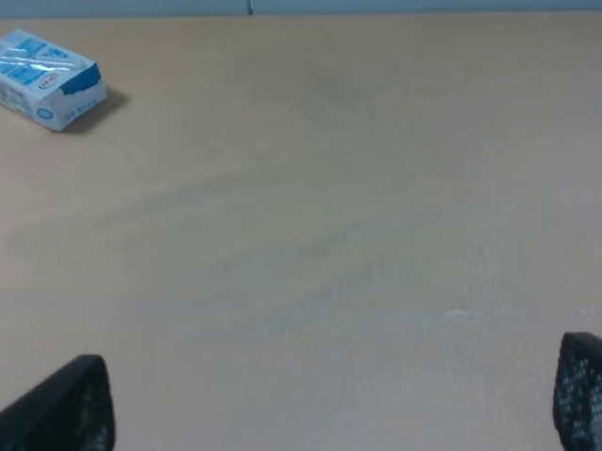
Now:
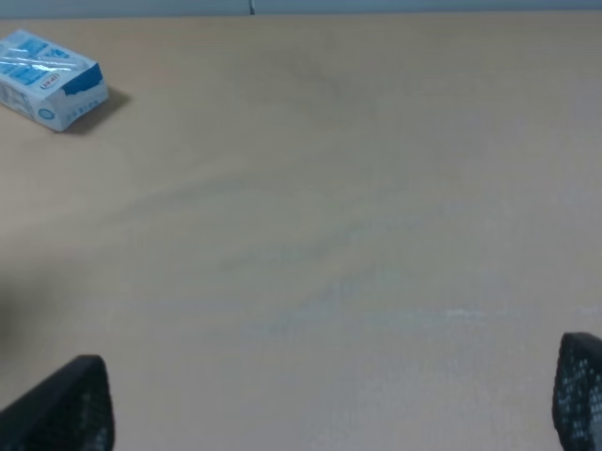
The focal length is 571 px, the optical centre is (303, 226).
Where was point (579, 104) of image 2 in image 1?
[578, 105]
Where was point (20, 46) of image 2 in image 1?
[18, 46]
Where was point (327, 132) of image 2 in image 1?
[326, 132]
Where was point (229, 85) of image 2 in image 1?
[228, 85]
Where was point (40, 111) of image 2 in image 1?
[39, 111]
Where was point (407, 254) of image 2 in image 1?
[406, 254]
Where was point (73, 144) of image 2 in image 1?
[72, 143]
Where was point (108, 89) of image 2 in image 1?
[107, 89]
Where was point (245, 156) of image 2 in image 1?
[243, 156]
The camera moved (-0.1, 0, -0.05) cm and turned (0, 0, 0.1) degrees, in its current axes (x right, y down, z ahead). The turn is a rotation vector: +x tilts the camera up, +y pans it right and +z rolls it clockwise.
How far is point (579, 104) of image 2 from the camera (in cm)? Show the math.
Same point in image 1: (578, 105)
Lens distortion: small
With the camera's turn undone = (578, 105) rotated by (0, 0, -0.1) degrees = (578, 105)
Parallax in x = 578 - 579 = -1 px, too small to triangulate
Estimated depth ~ 55.4 cm
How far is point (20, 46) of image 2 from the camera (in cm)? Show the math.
Same point in image 1: (18, 46)
Lens distortion: small
With the camera's turn undone = (18, 46) rotated by (0, 0, -0.1) degrees = (18, 46)
Parallax in x = 18 - 20 = -2 px, too small to triangulate
Estimated depth ~ 55.2 cm
